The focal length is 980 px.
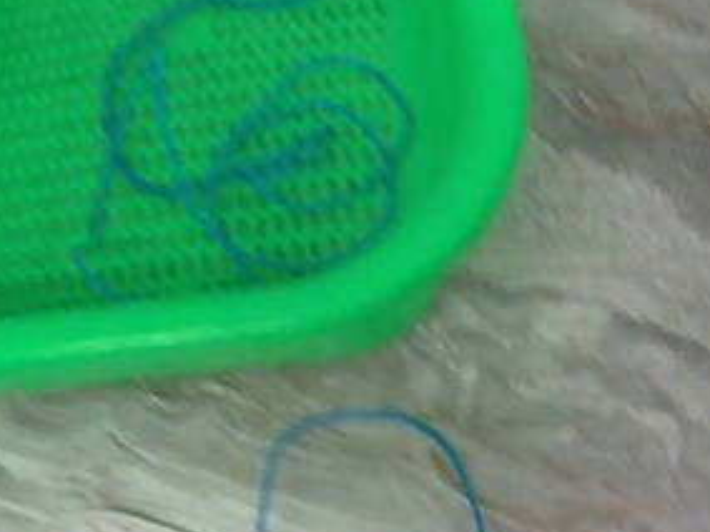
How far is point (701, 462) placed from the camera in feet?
0.919

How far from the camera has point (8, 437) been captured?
0.336m

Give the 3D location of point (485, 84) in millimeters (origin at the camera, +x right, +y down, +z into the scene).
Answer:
(32, -44, 240)

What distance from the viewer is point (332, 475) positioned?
0.304 metres

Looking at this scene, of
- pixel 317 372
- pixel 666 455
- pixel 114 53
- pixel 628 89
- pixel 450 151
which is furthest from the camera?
pixel 114 53

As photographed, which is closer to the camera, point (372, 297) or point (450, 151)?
point (372, 297)

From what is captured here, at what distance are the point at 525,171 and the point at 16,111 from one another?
20.7 centimetres

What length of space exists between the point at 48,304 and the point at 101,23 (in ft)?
0.428

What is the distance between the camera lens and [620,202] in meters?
0.328

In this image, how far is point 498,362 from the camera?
0.309 metres

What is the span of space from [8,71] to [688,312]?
0.289m

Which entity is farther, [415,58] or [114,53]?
[114,53]

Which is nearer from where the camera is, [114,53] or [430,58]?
[430,58]

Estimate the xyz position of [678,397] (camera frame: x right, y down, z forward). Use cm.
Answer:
(9.8, 4.0, 29.1)

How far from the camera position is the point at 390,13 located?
1.249ft

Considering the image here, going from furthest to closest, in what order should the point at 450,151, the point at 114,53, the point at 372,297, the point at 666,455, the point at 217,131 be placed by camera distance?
the point at 114,53
the point at 217,131
the point at 666,455
the point at 450,151
the point at 372,297

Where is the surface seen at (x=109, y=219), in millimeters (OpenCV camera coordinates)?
(-90, -17, 365)

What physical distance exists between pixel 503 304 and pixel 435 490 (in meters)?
0.065

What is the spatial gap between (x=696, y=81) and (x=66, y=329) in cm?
23.2

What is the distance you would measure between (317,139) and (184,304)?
0.465ft

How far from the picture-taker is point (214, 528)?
304mm

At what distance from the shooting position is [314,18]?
15.43 inches

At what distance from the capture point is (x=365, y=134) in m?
0.356
